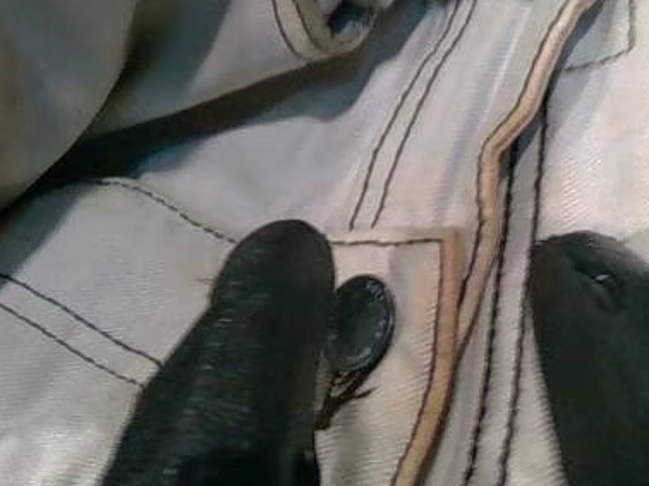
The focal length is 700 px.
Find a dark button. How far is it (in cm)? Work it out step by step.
Location: (363, 321)
Edges: (353, 371), (372, 277)
Apparent span = sqrt((372 - 353)^2 + (371 - 277)^2) = 96 px
Physical span: about 1.6 cm
Depth = focal length * physical span / apparent span = 700 * 1.6 / 96 = 11.7 cm
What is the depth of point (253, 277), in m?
0.085
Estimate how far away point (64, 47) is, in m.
0.127
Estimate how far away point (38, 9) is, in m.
0.119
